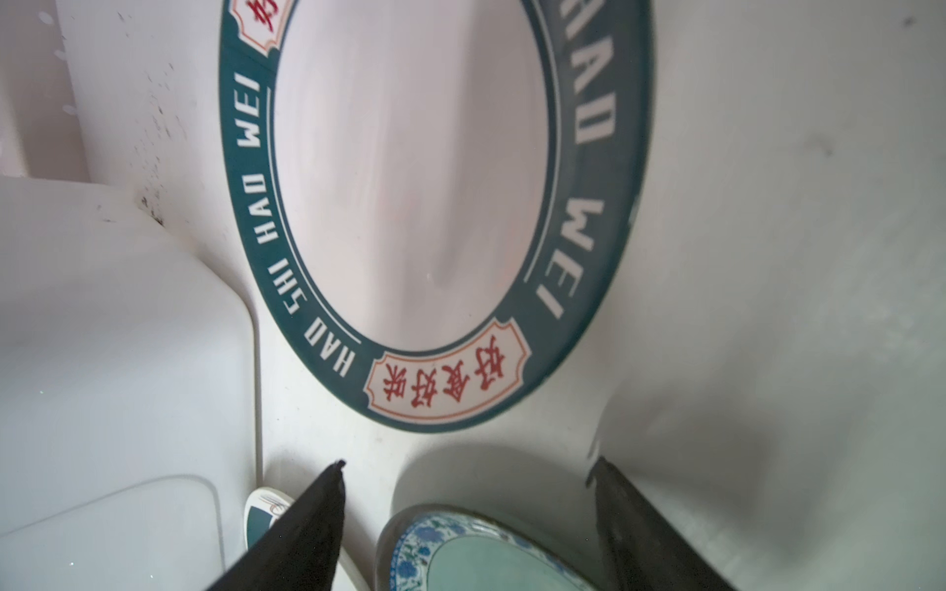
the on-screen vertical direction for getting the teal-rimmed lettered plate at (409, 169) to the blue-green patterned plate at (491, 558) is down
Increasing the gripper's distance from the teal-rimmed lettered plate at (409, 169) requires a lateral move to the right.
